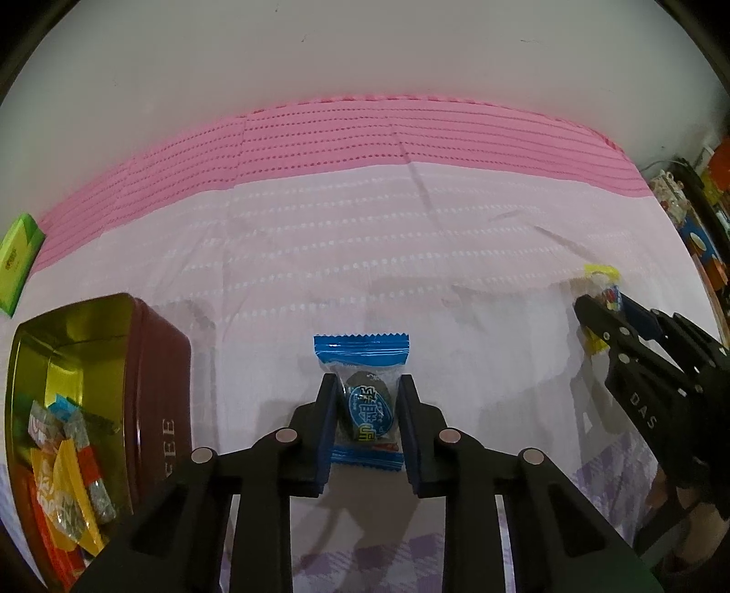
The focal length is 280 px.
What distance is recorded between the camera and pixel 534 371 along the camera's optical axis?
6.12 inches

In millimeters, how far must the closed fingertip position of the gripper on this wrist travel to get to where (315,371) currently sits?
33

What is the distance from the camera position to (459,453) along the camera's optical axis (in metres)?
0.067

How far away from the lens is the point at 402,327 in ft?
0.537

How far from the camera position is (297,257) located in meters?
0.182

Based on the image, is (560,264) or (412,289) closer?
(412,289)

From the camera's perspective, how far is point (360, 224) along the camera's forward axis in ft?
0.647

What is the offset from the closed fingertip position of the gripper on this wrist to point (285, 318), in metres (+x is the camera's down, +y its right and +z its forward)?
(-0.030, -0.047, 0.031)

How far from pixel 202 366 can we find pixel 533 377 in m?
0.205

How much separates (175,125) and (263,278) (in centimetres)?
26.7

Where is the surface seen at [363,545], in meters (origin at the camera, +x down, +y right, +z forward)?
(0.122, -0.001, 0.107)

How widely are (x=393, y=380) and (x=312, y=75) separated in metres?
0.320

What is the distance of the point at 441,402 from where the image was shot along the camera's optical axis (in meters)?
0.145

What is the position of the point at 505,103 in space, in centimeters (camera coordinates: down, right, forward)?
(-29.0, 19.6, 27.9)

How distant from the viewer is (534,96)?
0.263 meters

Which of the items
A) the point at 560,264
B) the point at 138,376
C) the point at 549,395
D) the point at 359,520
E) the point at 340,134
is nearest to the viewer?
the point at 138,376

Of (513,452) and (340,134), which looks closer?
(513,452)

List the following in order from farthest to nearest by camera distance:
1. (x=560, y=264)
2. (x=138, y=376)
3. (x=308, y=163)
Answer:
(x=308, y=163), (x=560, y=264), (x=138, y=376)

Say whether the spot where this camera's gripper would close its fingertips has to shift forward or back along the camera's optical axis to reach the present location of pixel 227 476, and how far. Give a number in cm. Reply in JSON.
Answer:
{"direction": "back", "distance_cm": 7.0}

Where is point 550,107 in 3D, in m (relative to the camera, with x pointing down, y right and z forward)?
(-0.311, 0.282, 0.275)

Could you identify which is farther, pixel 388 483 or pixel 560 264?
pixel 560 264

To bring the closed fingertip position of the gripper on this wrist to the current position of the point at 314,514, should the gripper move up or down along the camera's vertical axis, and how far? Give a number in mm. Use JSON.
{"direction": "down", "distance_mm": 70}

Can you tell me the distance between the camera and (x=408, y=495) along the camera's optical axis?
4.80 inches

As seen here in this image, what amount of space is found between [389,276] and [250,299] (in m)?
0.090

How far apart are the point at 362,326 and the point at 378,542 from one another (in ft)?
0.404

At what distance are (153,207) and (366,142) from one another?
0.221 metres

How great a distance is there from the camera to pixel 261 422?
13.4cm
